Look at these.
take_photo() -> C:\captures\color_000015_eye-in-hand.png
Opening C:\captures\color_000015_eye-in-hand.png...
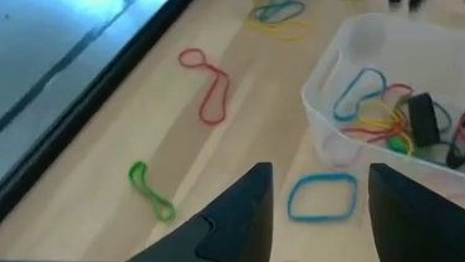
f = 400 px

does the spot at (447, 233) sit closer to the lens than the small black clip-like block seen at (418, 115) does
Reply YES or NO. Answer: YES
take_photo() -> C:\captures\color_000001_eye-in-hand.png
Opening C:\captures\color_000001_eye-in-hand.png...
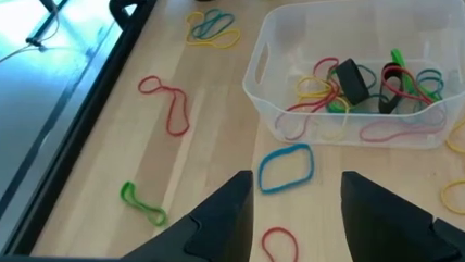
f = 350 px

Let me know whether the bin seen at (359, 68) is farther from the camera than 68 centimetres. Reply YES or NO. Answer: NO
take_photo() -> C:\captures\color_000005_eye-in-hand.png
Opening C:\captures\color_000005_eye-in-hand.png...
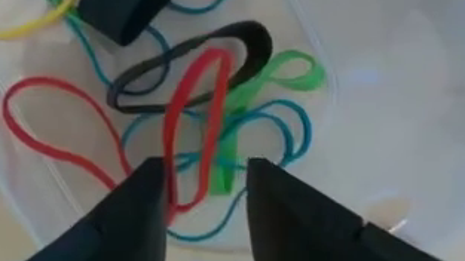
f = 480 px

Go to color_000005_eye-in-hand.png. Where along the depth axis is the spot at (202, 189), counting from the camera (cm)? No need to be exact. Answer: roughly 19 centimetres
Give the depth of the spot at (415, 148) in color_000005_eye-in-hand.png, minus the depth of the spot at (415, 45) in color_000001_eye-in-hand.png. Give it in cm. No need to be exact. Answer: -17 centimetres
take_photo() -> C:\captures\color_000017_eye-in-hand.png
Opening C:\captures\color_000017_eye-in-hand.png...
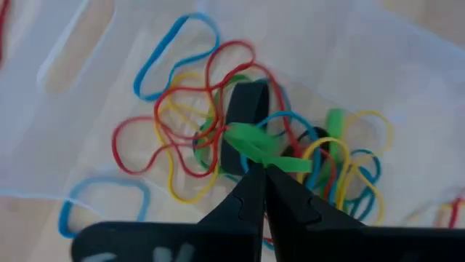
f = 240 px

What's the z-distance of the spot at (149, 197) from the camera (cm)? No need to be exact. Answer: roughly 17 centimetres
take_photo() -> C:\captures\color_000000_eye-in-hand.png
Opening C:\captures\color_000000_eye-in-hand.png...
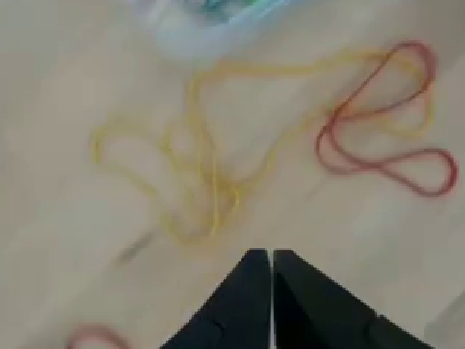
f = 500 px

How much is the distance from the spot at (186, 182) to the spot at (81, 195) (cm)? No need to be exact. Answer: roughly 6 centimetres
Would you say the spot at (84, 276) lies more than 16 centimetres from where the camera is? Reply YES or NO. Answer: YES
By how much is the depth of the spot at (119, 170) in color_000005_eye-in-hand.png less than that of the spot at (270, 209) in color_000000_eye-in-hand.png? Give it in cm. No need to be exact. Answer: 9 centimetres
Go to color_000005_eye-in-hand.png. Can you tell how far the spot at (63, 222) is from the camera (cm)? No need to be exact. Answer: roughly 18 centimetres
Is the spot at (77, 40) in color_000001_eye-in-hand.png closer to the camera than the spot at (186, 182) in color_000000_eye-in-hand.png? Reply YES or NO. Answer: NO
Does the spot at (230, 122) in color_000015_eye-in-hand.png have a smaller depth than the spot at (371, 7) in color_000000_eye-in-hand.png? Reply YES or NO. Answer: NO
